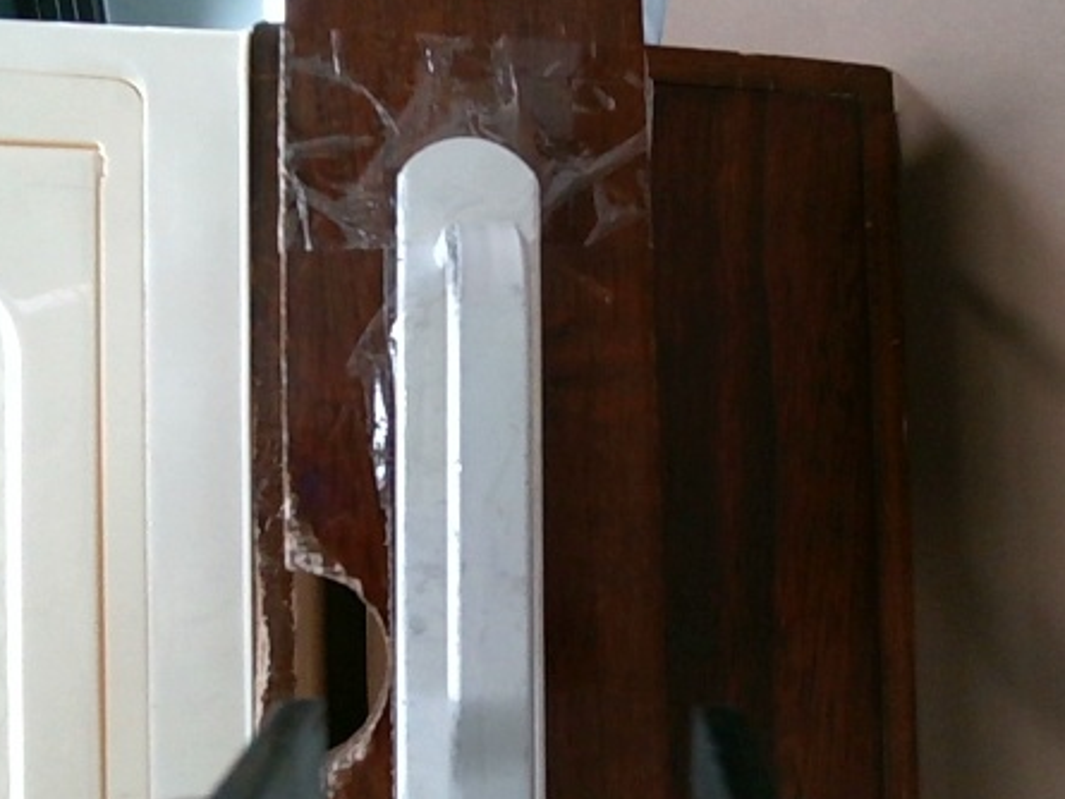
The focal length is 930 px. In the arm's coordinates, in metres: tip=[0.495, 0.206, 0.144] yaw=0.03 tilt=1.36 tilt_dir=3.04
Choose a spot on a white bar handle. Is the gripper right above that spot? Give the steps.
White bar handle: at (467, 575)
Where the gripper would land: (495, 692)
Offset right in the image ≈ -0.002 m
Offset up in the image ≈ 0.021 m
Image right, in the arm's axes = (cos(yaw), sin(yaw)) = (cos(0.03), sin(0.03)) = (1.000, 0.030)
Image up, in the arm's axes = (-sin(yaw), cos(yaw)) = (-0.030, 1.000)
Move = offset right * image right + offset up * image up = -0.002 * (1.000, 0.030) + 0.021 * (-0.030, 1.000) = (-0.003, 0.021) m
New position = tip + move = (0.495, 0.206) + (-0.003, 0.021) = (0.492, 0.227) m
Length of the move = sqrt((-0.003)^2 + 0.021^2) = 0.021 m
Lined up (within 0.02 m)? 0.021 >= 0.02, so no
